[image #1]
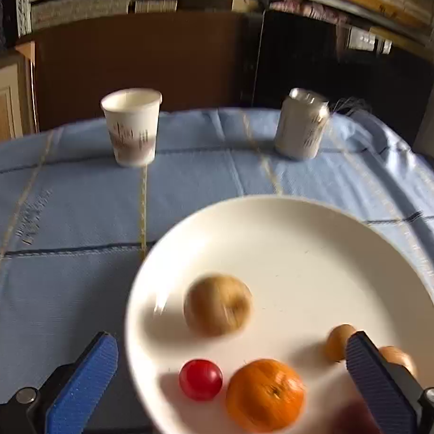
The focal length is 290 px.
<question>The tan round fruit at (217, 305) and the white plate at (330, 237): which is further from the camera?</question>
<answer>the white plate</answer>
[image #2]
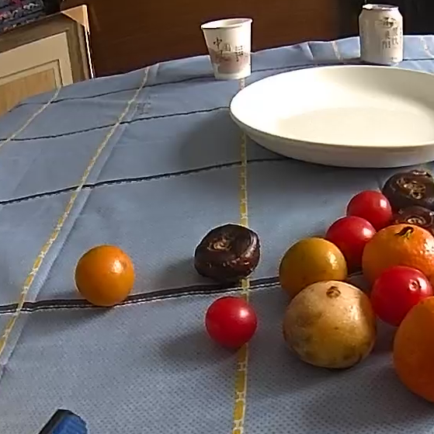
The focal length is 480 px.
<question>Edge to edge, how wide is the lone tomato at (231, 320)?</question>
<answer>~0.027 m</answer>
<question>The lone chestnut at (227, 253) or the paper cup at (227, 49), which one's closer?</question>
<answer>the lone chestnut</answer>
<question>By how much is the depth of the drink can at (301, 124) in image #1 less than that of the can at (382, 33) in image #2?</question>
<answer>0.272 m</answer>
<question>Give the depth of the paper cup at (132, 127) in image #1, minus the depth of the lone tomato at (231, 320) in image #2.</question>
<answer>0.054 m</answer>
